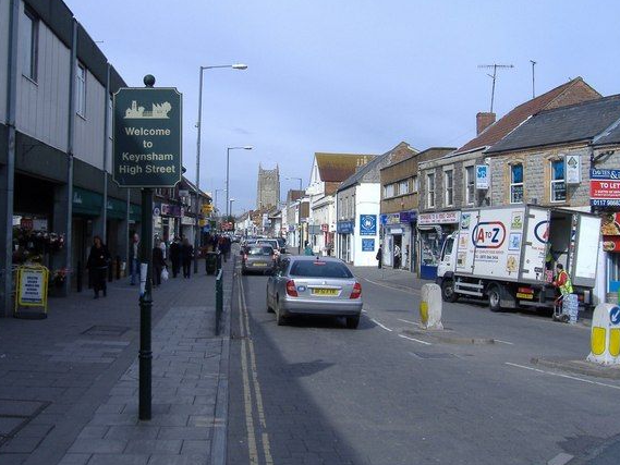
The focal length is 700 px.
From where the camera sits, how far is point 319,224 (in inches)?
2989

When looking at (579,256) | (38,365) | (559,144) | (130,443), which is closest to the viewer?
(130,443)

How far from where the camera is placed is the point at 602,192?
22662mm

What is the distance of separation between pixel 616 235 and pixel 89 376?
19.3 metres

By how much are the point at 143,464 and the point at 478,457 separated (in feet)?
9.59

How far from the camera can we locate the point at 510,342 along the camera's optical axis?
14492 mm

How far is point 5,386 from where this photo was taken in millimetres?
8062

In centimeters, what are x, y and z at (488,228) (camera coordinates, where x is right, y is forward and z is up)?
(585, 2273, 14)

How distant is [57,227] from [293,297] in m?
7.25

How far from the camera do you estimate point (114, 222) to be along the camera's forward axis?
94.3 ft

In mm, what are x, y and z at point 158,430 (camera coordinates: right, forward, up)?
(-1416, 6546, -1855)

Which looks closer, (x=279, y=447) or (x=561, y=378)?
(x=279, y=447)

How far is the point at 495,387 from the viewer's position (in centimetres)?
949

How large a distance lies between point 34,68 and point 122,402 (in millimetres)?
10914

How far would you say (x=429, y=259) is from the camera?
37656mm

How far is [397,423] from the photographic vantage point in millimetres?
7403

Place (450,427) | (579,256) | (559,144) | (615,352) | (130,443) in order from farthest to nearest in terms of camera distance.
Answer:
(559,144)
(579,256)
(615,352)
(450,427)
(130,443)

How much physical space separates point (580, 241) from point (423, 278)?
15.9 metres

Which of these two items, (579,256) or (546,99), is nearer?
(579,256)

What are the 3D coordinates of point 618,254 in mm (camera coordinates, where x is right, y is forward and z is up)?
(10466, 23525, -740)

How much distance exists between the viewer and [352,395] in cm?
868

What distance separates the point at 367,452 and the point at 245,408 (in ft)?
6.43
